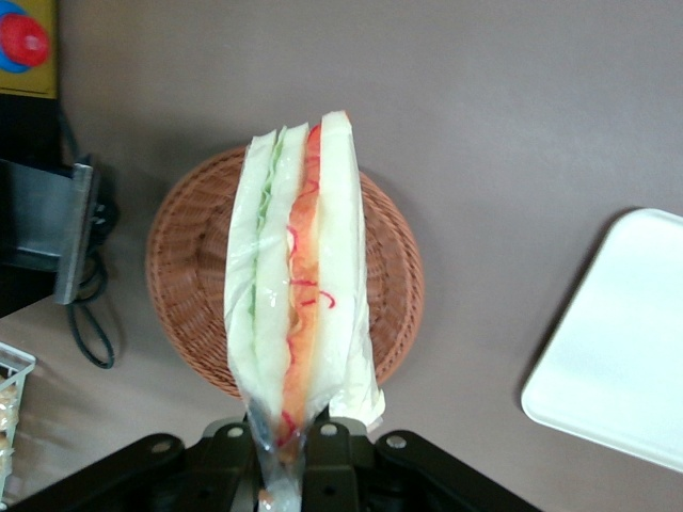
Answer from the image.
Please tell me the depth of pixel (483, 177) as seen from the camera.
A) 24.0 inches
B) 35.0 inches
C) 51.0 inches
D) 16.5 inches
D
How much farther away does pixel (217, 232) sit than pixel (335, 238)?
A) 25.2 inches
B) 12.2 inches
B
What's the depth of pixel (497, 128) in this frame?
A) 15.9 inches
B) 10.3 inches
A
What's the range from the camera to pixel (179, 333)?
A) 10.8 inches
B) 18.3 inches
B
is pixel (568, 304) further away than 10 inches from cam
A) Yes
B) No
A
